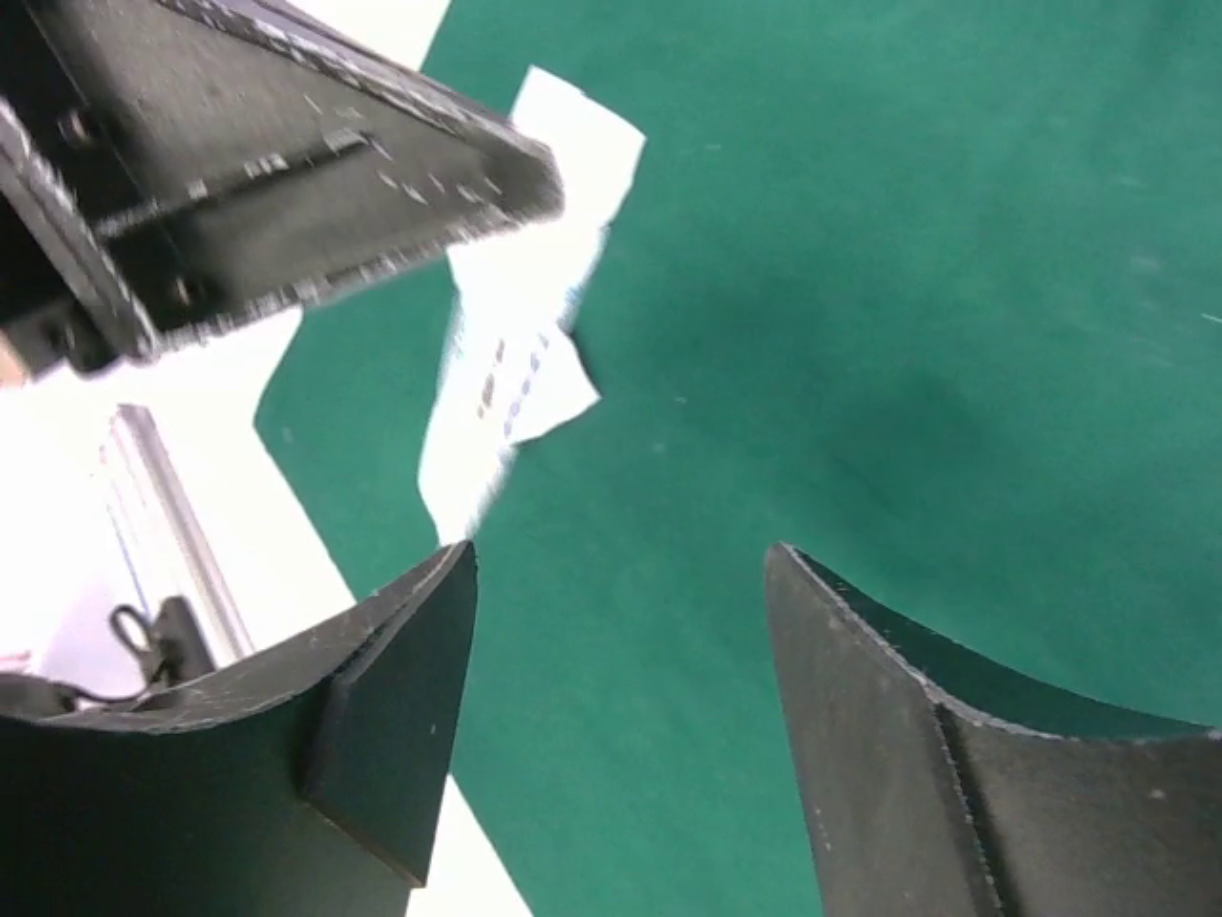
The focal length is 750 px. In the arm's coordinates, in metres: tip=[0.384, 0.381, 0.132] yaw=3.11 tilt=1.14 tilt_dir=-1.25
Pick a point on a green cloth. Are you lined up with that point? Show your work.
Green cloth: at (902, 319)
Spot straight below the gripper: (834, 567)
Gap right in the picture ~ 0.027 m
Gap up in the picture ~ 0.075 m
Picture right, in the arm's axes = (cos(yaw), sin(yaw)) = (cos(3.11), sin(3.11)) = (-1.000, 0.032)
Picture up, in the arm's axes = (-sin(yaw), cos(yaw)) = (-0.032, -1.000)
Move = gap right * picture right + gap up * picture up = 0.027 * (-1.000, 0.032) + 0.075 * (-0.032, -1.000) = (-0.029, -0.074) m
Goal = tip + move = (0.384, 0.381) + (-0.029, -0.074) = (0.355, 0.307) m
Length of the move = sqrt((-0.029)**2 + (-0.074)**2) = 0.079 m
Lined up (within 0.02 m)? 0.079 >= 0.02, so no
